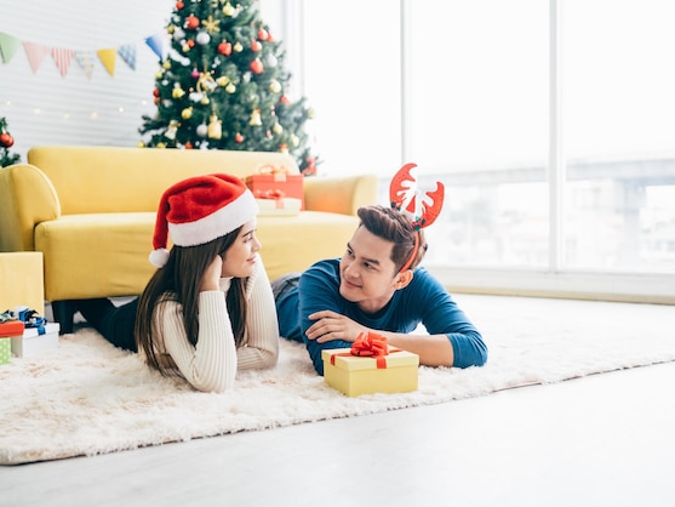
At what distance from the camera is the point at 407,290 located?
6.44 feet

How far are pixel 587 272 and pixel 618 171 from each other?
1.97 ft

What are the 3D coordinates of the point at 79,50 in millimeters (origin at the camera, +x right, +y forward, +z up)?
(-1623, 4323, 1276)

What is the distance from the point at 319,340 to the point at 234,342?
0.71 ft

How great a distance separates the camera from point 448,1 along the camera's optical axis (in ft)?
15.2

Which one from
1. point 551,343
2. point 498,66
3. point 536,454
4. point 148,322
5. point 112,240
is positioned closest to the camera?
point 536,454

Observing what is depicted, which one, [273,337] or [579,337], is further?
[579,337]

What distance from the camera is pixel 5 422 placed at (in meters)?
1.39

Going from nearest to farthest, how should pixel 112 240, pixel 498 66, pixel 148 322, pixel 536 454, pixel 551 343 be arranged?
pixel 536 454 → pixel 148 322 → pixel 551 343 → pixel 112 240 → pixel 498 66

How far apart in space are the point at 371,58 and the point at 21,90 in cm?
239

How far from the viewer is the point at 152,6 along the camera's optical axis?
467 cm

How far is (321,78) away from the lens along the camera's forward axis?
17.7 feet

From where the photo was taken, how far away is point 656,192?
147 inches

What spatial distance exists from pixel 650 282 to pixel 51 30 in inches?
148

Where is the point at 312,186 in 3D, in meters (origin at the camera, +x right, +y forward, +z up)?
(-0.14, 3.71, 0.36)

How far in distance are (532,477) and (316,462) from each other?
14.0 inches

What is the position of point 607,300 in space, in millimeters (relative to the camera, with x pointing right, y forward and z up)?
(1464, 3708, -253)

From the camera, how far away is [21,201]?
2.62 m

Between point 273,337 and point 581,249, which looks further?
point 581,249

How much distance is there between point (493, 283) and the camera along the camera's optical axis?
166 inches

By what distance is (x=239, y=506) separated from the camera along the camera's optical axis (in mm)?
988

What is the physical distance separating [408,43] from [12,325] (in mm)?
3458
